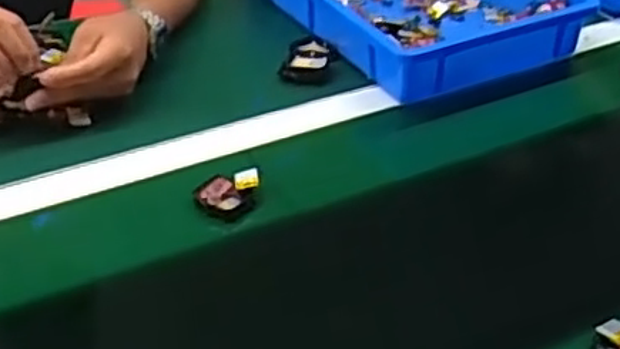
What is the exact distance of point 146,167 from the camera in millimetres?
710

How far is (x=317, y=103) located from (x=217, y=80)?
0.103 meters

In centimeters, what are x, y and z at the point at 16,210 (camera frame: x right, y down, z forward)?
(-23.4, 2.8, 67.8)

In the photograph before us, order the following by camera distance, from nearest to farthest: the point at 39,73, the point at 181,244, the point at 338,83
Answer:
the point at 181,244 → the point at 39,73 → the point at 338,83

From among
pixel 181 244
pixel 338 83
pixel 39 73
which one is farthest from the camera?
pixel 338 83

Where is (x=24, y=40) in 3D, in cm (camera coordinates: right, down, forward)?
(-24.1, -11.3, 72.2)

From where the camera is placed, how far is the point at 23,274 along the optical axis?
625 mm

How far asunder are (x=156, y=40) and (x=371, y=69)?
0.696 ft

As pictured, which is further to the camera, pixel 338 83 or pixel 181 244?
pixel 338 83

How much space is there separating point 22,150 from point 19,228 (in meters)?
0.123

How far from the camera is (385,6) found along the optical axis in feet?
3.252

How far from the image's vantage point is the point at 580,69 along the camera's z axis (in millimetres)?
912

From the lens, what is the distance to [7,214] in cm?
67.4

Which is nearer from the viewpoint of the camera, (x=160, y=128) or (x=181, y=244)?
(x=181, y=244)

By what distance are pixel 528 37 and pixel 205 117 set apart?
32.3 centimetres

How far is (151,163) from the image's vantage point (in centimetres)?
71.5

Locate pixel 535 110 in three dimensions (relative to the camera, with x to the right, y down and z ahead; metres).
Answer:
(0.214, -0.061, 0.813)

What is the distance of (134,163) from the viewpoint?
716 millimetres

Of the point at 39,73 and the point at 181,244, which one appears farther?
the point at 39,73

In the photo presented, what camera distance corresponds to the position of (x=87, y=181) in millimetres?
704

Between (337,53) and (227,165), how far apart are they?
0.223m

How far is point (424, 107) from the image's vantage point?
844 mm

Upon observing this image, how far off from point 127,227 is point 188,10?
0.358 meters
